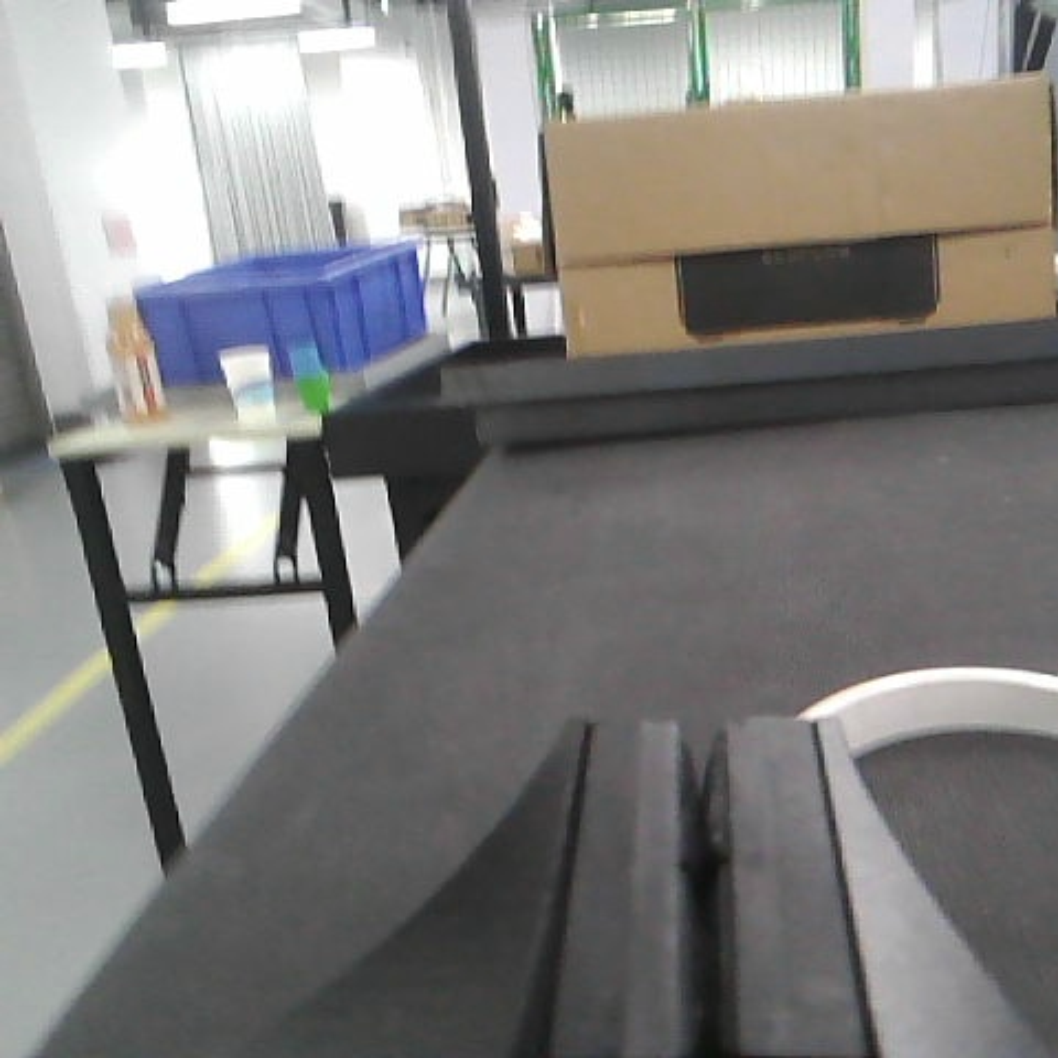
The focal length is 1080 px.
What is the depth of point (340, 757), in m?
0.505
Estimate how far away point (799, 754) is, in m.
0.102
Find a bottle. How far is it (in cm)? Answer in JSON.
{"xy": [128, 342], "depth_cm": 166.2}
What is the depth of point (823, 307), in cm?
105.0
